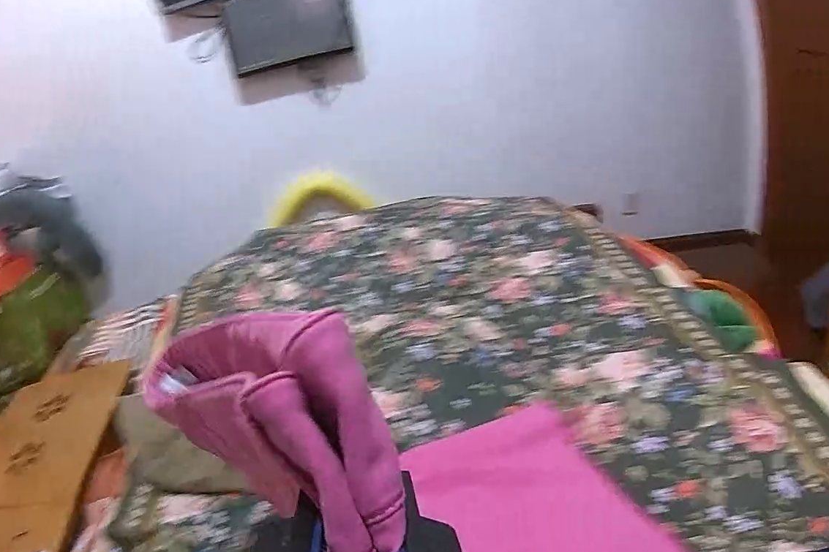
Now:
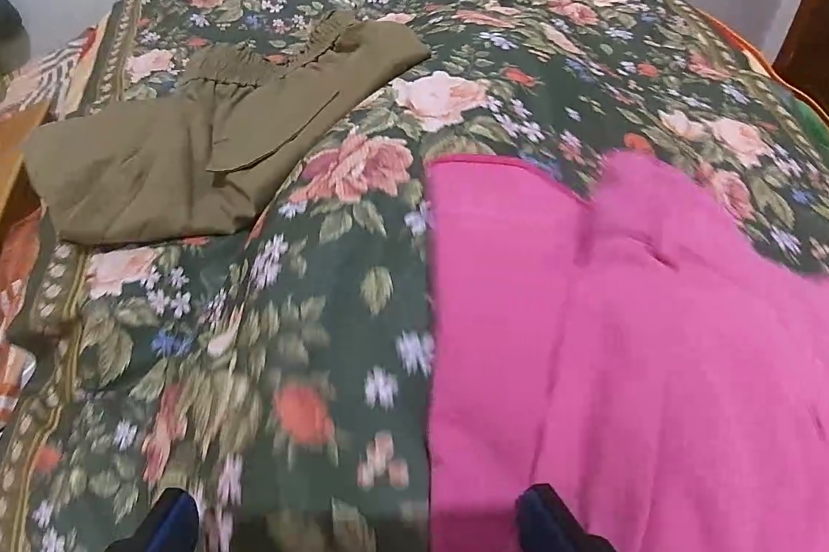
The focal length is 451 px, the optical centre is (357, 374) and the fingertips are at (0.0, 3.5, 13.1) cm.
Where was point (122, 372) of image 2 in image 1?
out of view
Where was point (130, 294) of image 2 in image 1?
[188, 523]
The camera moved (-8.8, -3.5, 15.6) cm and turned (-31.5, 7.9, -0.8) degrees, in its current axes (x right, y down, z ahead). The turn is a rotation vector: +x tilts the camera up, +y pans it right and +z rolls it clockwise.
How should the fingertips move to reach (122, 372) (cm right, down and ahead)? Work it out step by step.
Match in image 1: out of view, so can't triangulate
Depth by eye ≈ 25.5 cm
Right of the camera ≈ -14.7 cm
Down from the camera ≈ -0.1 cm
Offset = (right, down, depth) − fingertips = (-14.7, -0.1, 25.5) − (0.0, 3.5, 13.1) = (-14.7, -3.6, 12.4) cm
Is that point where the fingertips would close? no
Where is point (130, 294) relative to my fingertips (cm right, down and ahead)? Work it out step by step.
Match in image 1: (188, 523)
Lens distortion: too large to triangulate
Depth by eye ≈ 26.0 cm
Right of the camera ≈ -14.6 cm
Down from the camera ≈ -5.1 cm
Offset = (right, down, depth) − fingertips = (-14.6, -5.1, 26.0) − (0.0, 3.5, 13.1) = (-14.6, -8.6, 12.9) cm
Is that point where the fingertips would close? no
